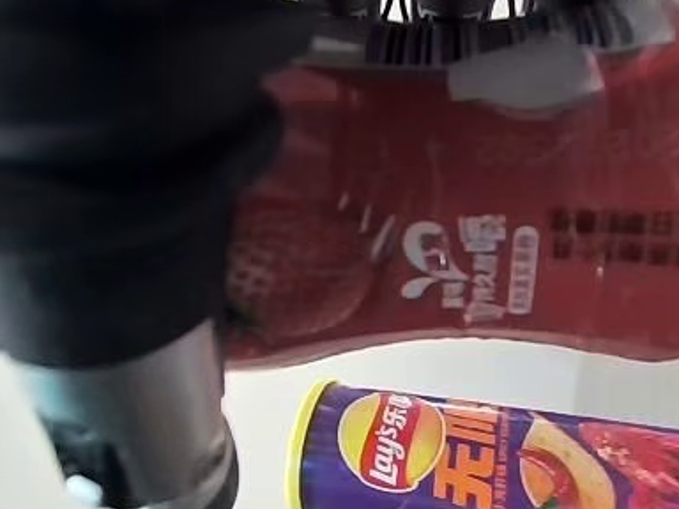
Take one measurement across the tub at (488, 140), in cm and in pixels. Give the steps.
Actual size ≈ 5.2 cm
Edges: (488, 20), (488, 338)
Size in pixels = 338 - 20 = 318 px
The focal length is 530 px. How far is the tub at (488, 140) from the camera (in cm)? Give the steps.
Depth = focal length * actual size / size in pixels = 530 * 5.2 / 318 = 8.7 cm
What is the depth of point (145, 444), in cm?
7.4
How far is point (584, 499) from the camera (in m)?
0.222
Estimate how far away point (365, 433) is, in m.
0.248
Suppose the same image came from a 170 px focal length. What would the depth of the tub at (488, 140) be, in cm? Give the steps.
Depth = focal length * actual size / size in pixels = 170 * 5.2 / 318 = 2.8 cm
